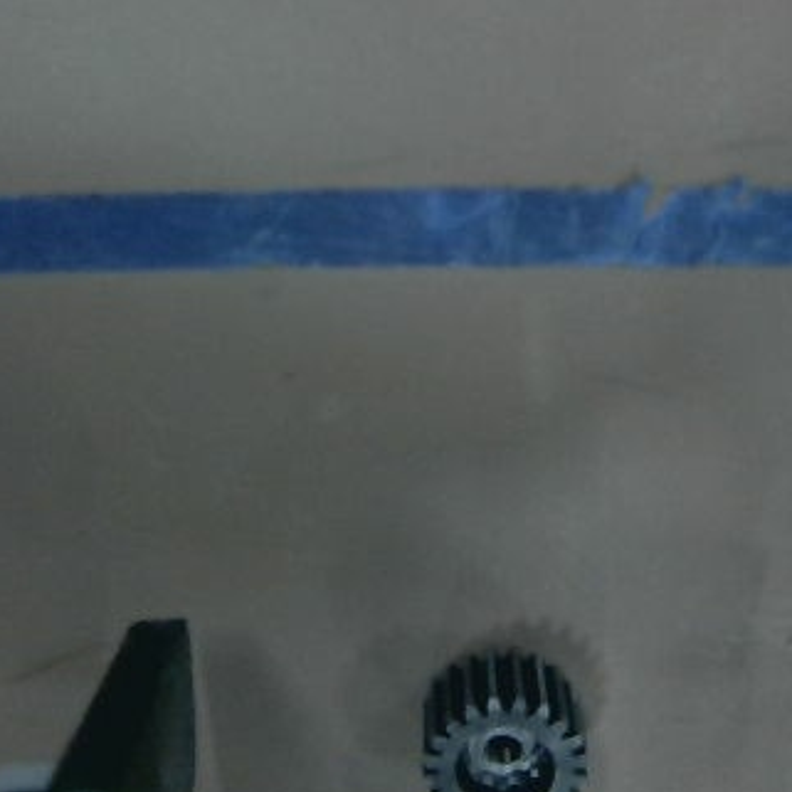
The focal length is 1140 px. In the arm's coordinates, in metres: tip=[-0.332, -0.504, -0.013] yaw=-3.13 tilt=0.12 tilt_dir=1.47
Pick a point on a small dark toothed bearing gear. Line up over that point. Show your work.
Small dark toothed bearing gear: pixel (502, 726)
Where the gripper would land: (502, 649)
Offset right in the image ≈ 0.000 m
Offset up in the image ≈ -0.006 m
Image right, in the arm's axes = (cos(yaw), sin(yaw)) = (cos(-3.13), sin(-3.13)) = (-1.000, -0.012)
Image up, in the arm's axes = (-sin(yaw), cos(yaw)) = (0.012, -1.000)
Move = offset right × image right + offset up × image up = 0.000 × (-1.000, -0.012) + (-0.006) × (0.012, -1.000) = (0.000, 0.006) m
Target = tip + move = (-0.332, -0.504) + (0.000, 0.006) = (-0.332, -0.498) m
Distance to move = √(0.000² + 0.006²) = 0.006 m
Lined up before moving (within 0.02 m)? 0.006 < 0.02, so yes
